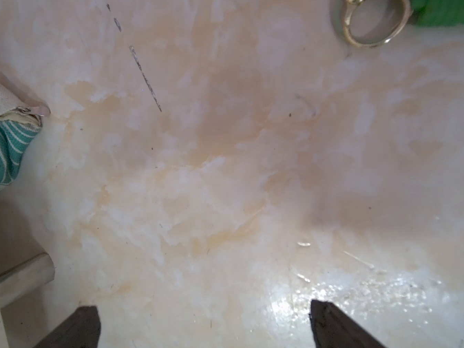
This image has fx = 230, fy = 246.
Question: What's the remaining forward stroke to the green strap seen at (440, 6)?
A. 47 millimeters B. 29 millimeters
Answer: A

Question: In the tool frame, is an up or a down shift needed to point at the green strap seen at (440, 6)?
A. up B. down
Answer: A

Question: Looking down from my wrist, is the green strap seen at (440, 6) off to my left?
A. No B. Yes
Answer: A

